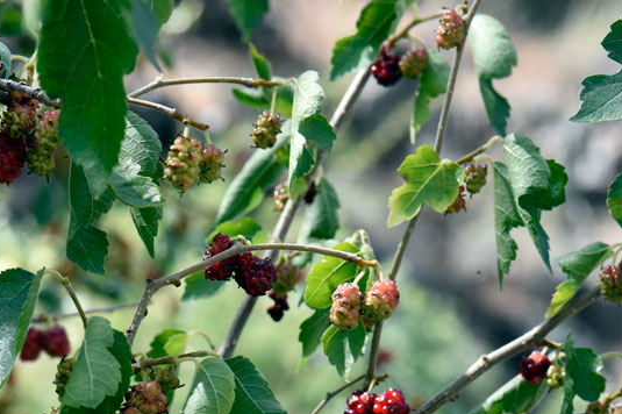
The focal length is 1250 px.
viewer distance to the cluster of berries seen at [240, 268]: 35.1 centimeters.
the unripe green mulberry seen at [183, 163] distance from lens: 33.1 centimeters.
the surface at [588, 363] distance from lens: 37.3 centimeters.
